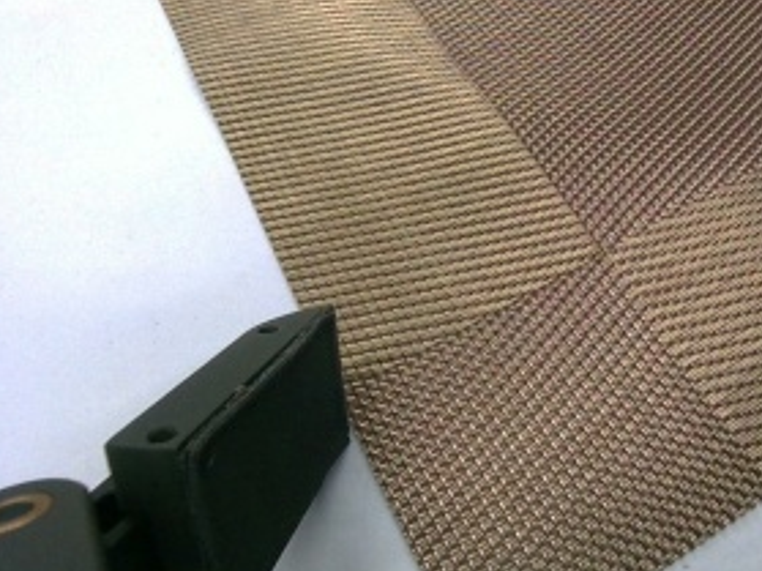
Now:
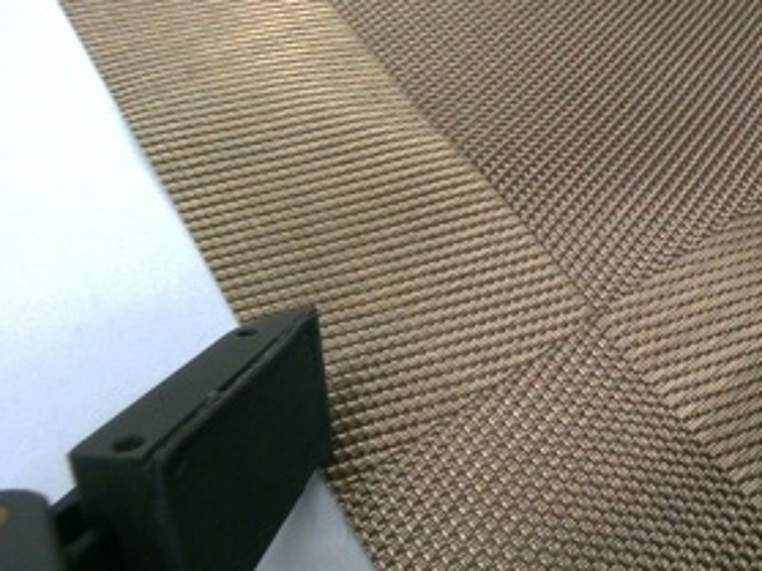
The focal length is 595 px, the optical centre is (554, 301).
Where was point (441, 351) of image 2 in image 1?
[450, 277]
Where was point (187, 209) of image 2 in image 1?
[235, 140]
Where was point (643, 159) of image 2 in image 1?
[663, 114]
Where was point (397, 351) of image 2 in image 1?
[410, 274]
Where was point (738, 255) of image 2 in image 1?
[748, 207]
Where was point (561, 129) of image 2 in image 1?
[585, 82]
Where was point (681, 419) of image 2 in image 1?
[674, 356]
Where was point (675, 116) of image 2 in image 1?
[700, 74]
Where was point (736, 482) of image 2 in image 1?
[722, 418]
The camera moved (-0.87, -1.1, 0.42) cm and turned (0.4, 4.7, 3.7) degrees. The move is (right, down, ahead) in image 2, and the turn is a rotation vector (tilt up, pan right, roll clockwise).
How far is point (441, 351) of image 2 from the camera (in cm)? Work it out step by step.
In image 1: (450, 277)
Lens distortion: small
Corrected for the turn = (450, 277) rotated by (-0.4, -4.7, -3.7) degrees = (398, 289)
Shift in y = 289 − 351 = -62 px
Pixels from centre = 289 − 301 = -12 px
Depth = (focal length × move down − pixels from centre × move ahead) ÷ shift = (595 × (-1.1) − (-12) × 0.42) ÷ (-62) = (-654.5 − (-5.04)) ÷ (-62) = -649.46 ÷ (-62) = 10.5 cm
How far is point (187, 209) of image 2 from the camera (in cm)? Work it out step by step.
In image 1: (235, 140)
Lens distortion: small
Corrected for the turn = (235, 140) rotated by (-0.4, -4.7, -3.7) degrees = (159, 160)
Shift in y = 160 − 209 = -49 px
Pixels from centre = 160 − 301 = -141 px
Depth = (focal length × move down − pixels from centre × move ahead) ÷ shift = (595 × (-1.1) − (-141) × 0.42) ÷ (-49) = (-654.5 − (-59.22)) ÷ (-49) = -595.28 ÷ (-49) = 12.1 cm
